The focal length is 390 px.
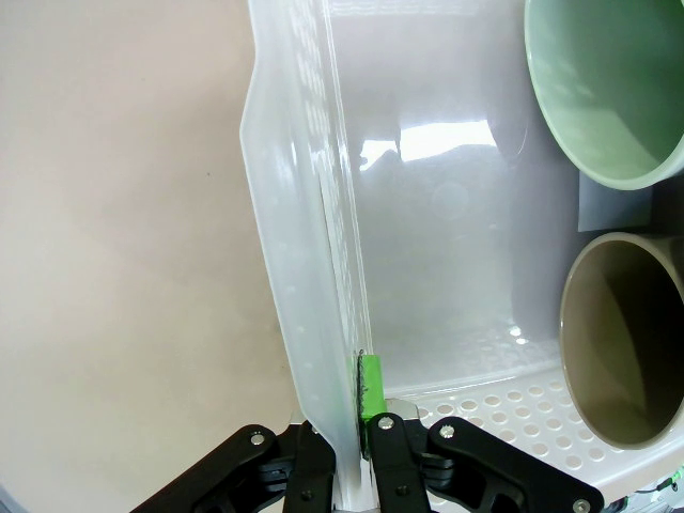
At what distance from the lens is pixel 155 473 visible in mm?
222

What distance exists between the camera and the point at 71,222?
0.161m

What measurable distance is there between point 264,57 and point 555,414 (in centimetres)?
20.2

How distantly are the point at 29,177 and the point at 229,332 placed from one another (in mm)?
137

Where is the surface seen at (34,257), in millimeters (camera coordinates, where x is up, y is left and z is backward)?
(3, 171, -168)

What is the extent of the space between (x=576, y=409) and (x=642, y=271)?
7.8 centimetres

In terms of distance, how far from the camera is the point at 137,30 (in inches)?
5.13

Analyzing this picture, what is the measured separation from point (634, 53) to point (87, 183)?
0.877 feet

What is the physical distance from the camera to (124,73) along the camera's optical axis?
0.137 meters

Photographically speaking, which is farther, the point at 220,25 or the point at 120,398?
the point at 120,398

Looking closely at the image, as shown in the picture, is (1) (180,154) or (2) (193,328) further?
(2) (193,328)

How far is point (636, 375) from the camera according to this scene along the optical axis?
0.151m

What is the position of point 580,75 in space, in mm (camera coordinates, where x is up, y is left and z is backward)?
(83, -106, -135)

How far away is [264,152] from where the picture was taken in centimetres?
7.2

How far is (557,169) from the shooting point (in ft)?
0.522

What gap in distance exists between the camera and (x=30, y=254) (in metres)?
0.167

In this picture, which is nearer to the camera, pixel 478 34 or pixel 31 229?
pixel 478 34

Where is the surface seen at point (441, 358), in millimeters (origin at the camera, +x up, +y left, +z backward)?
(-49, -51, -187)

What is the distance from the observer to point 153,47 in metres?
0.134

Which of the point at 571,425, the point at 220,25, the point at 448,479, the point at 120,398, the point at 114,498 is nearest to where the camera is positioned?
the point at 448,479

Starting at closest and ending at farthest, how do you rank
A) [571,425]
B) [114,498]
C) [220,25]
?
[220,25] < [571,425] < [114,498]

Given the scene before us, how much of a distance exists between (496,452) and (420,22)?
15.5 cm

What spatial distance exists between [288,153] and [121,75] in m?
0.123
